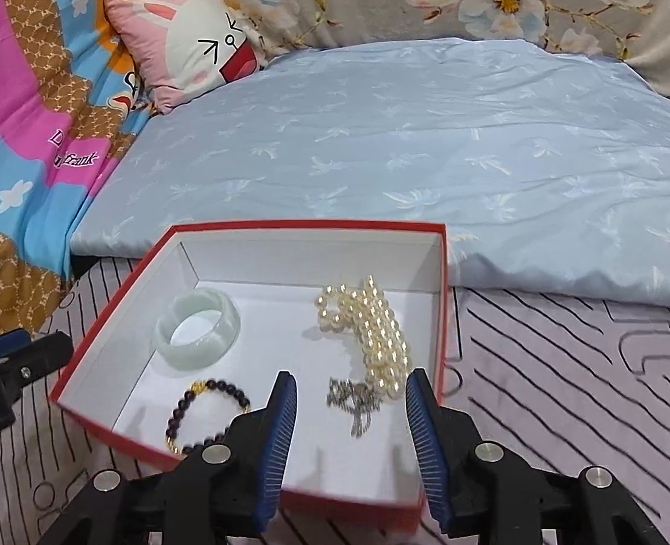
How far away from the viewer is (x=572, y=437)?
17.4 cm

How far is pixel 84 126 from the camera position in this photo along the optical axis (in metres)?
0.549

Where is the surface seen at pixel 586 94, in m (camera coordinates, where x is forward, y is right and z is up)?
(0.547, 0.481, 0.354)

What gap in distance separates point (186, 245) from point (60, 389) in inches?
6.62

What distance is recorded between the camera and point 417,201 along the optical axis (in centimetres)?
31.9

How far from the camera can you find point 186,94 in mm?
752

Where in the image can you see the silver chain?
(354, 398)

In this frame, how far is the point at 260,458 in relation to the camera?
7.7 cm

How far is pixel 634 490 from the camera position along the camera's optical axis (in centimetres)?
13.5

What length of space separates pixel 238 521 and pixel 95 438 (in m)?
0.241

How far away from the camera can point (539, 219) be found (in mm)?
281

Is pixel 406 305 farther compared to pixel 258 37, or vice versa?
pixel 258 37

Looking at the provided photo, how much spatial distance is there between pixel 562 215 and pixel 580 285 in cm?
7.6

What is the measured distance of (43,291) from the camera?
37.1 centimetres

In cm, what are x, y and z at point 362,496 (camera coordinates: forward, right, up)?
(17.8, 1.4, -12.1)

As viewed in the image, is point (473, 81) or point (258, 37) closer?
point (473, 81)

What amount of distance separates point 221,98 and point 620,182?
0.737 metres

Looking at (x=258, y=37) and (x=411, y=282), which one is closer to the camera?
(x=411, y=282)
